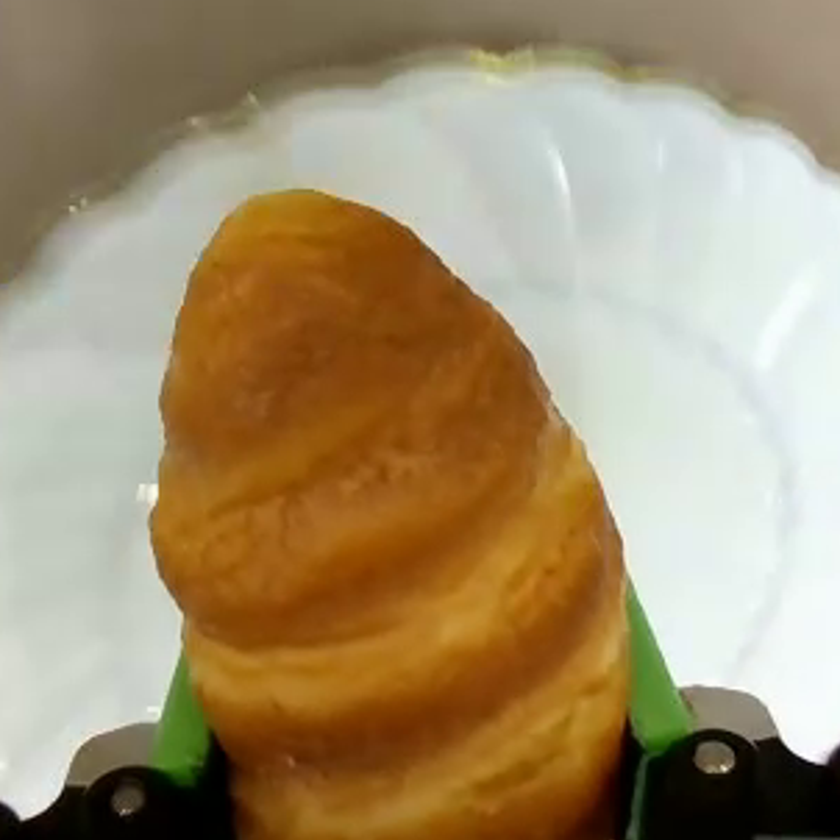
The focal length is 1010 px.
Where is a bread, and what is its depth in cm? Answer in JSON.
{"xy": [388, 546], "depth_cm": 9.5}
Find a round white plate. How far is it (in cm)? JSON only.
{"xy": [730, 324], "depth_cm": 17.1}
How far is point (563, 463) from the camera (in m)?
0.11
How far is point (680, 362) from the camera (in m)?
0.18
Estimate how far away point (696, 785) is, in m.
0.09
